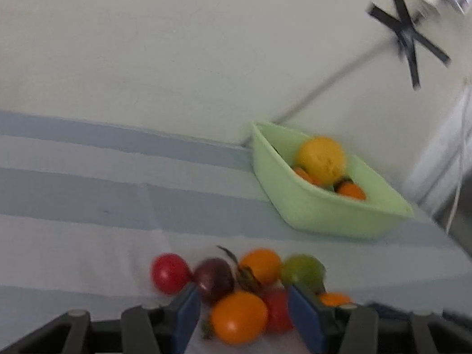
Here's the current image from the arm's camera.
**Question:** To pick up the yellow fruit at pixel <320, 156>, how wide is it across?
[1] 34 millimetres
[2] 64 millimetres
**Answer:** [2] 64 millimetres

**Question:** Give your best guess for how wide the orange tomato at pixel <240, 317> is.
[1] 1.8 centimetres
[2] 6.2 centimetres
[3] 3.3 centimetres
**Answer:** [3] 3.3 centimetres

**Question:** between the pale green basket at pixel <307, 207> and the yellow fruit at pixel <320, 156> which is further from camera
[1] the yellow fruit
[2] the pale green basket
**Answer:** [1] the yellow fruit

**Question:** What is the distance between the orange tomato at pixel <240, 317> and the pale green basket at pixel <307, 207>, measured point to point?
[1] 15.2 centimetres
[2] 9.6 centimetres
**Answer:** [1] 15.2 centimetres

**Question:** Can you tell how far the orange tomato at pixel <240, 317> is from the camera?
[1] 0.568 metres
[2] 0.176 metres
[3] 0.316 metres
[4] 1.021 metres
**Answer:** [2] 0.176 metres

